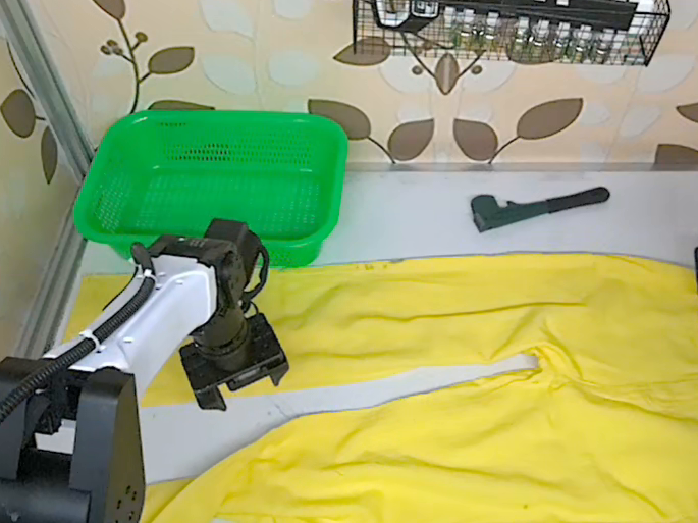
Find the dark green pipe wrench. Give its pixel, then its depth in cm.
(487, 212), 116.0 cm
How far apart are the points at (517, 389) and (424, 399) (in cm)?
12.2
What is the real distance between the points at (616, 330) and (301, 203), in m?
0.514
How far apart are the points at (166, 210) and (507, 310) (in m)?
0.551
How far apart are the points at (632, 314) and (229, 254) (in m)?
0.590
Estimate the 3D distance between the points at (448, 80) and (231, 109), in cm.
34.3
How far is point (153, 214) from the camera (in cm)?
116.9
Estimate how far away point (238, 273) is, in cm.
72.2
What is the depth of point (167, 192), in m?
1.198
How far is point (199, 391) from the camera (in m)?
0.801
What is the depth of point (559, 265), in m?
1.111
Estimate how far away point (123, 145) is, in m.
1.180
